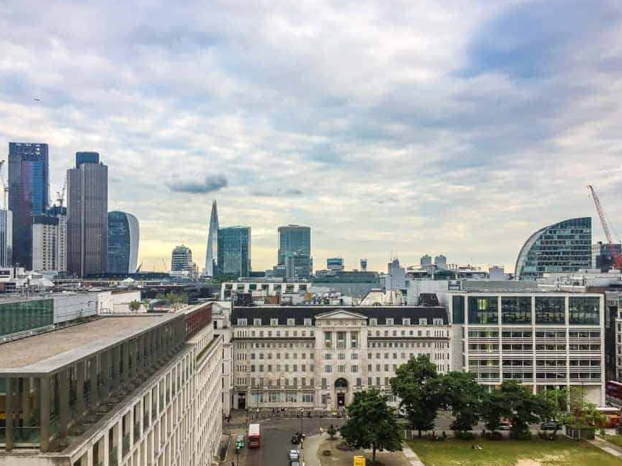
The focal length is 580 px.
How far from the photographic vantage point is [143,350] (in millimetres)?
45393

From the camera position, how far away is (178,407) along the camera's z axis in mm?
58721

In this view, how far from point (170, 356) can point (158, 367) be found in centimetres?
656

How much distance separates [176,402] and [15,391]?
32434 millimetres

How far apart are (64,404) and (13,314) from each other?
73.1ft

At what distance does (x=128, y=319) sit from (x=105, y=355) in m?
29.2

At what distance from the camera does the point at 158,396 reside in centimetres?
4857

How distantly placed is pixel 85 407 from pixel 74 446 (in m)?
4.09

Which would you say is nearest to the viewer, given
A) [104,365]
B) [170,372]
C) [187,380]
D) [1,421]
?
[1,421]

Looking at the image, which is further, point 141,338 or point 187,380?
point 187,380

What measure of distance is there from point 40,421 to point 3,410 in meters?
1.66

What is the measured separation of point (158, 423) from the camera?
48.0 meters

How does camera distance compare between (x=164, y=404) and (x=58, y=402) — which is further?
(x=164, y=404)

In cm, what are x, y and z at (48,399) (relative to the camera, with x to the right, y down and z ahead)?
(-1203, 761, 2673)

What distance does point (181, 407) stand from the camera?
60.5m

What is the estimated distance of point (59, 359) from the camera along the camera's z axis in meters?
29.3

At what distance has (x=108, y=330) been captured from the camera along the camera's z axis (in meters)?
49.9

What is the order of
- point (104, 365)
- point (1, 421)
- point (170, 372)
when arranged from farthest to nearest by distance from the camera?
point (170, 372) > point (104, 365) > point (1, 421)

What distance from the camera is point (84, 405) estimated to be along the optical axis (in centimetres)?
3150

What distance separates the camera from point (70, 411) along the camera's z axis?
2947 cm

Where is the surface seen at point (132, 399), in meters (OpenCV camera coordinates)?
(-11.89, 11.06, 38.84)

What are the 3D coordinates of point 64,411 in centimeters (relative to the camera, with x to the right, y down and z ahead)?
(-1201, 869, 2842)

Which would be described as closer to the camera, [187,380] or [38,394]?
[38,394]
